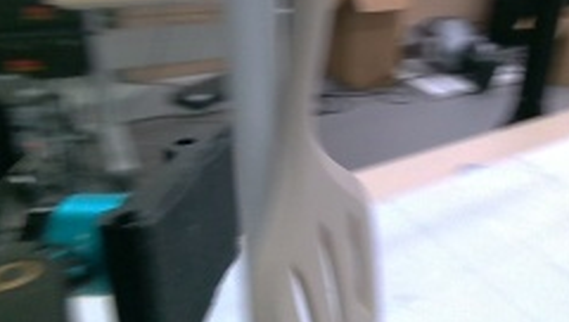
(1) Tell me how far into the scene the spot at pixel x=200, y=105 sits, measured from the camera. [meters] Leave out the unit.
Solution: 2.382
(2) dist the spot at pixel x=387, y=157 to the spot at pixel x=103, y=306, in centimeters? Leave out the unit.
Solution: 163.8
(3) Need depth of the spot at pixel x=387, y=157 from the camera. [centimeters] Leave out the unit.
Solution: 197.4
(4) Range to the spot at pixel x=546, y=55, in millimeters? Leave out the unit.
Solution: 1433
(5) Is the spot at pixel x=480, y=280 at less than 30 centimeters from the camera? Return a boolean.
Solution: false
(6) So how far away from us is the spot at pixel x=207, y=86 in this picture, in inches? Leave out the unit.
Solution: 98.9
